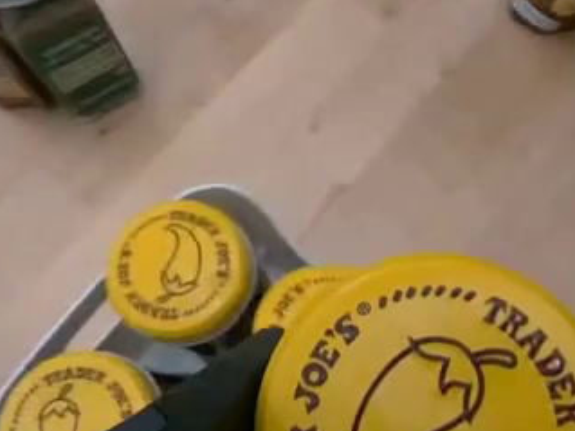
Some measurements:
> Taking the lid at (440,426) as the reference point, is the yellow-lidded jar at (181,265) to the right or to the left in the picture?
left
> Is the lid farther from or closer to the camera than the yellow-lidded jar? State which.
closer
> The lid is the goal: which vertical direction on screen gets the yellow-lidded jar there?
down
